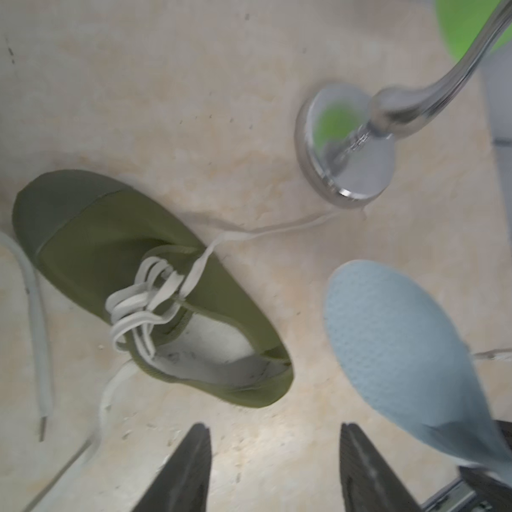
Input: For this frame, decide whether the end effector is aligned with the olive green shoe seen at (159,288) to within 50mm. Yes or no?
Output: No.
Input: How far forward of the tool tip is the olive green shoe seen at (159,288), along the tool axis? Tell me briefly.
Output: About 115mm.
